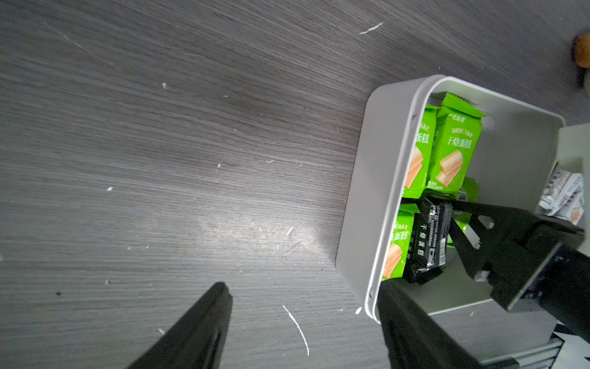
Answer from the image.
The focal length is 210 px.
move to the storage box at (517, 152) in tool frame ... 23.4 cm right / 1.3 cm up / 14.5 cm forward
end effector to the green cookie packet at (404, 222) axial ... 8.3 cm
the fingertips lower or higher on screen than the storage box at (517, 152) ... lower
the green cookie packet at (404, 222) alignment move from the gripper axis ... 9.4 cm right / 2.5 cm down
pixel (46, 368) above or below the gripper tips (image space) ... below
